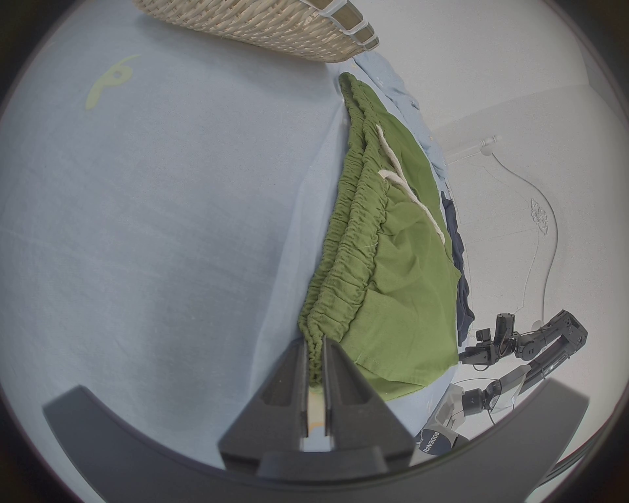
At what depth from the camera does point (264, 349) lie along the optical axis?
0.07m

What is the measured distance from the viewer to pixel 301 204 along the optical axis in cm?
9.8

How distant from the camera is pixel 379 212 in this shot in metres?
0.12

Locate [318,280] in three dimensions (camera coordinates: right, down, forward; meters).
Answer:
(0.002, 0.015, 0.092)

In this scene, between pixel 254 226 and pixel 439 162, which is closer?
pixel 254 226

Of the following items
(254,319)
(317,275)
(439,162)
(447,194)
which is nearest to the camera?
(254,319)

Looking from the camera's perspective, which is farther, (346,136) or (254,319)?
(346,136)

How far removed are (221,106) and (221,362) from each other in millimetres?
128

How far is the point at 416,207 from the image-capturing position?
0.452 feet

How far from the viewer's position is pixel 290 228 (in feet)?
0.30

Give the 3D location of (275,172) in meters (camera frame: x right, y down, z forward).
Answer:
(-0.022, -0.045, 0.089)

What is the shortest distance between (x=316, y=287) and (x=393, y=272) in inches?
2.27

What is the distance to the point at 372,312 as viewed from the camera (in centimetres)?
9.6

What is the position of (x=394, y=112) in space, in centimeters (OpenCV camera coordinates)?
(24.8, -43.1, 40.5)

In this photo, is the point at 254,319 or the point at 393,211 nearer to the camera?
the point at 254,319

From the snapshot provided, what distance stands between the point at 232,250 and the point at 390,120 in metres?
0.26

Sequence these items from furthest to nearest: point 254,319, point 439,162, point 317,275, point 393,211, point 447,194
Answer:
1. point 447,194
2. point 439,162
3. point 393,211
4. point 317,275
5. point 254,319

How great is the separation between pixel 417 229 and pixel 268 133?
141mm

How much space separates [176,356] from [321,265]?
0.08 meters

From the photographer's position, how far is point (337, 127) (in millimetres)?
140

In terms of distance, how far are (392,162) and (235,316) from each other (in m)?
0.18

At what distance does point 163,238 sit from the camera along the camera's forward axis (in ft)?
0.17

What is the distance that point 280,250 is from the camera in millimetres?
84
